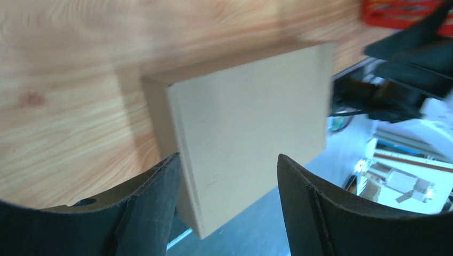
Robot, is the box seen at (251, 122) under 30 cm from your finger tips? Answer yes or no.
yes
